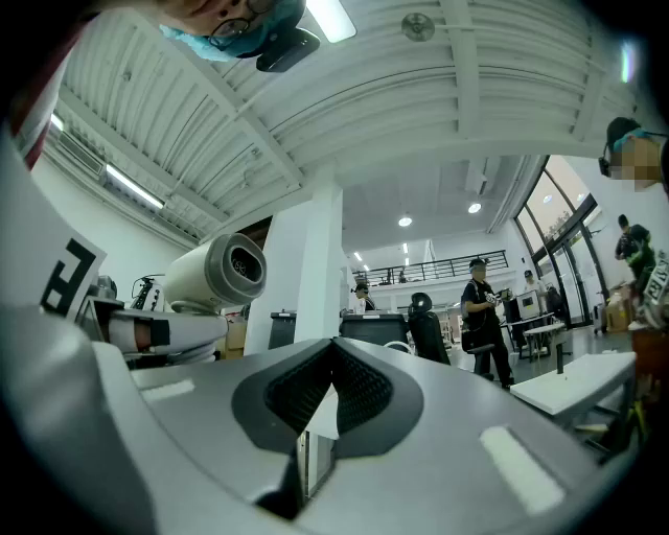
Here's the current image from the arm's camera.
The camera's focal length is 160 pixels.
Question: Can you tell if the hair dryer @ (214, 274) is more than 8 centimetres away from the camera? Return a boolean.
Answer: True

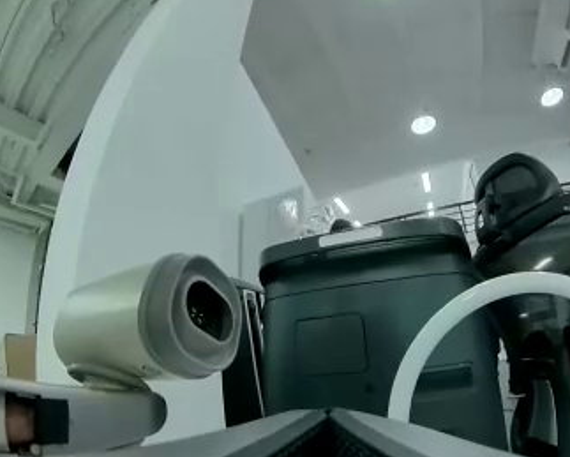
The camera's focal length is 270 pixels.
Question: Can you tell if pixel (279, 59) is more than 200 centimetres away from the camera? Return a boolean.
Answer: True

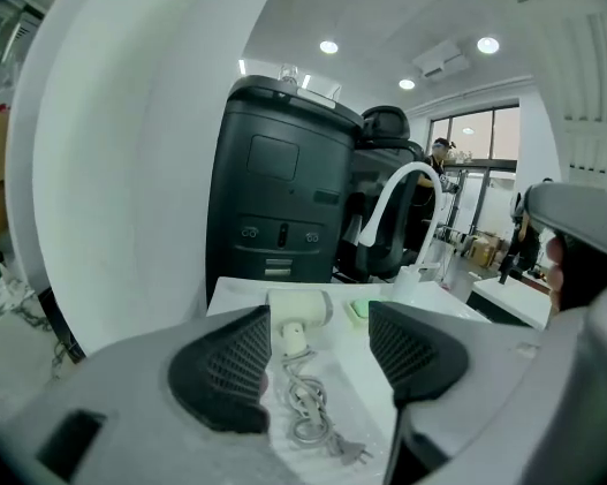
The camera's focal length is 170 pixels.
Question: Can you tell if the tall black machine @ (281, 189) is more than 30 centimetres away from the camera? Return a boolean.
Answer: True

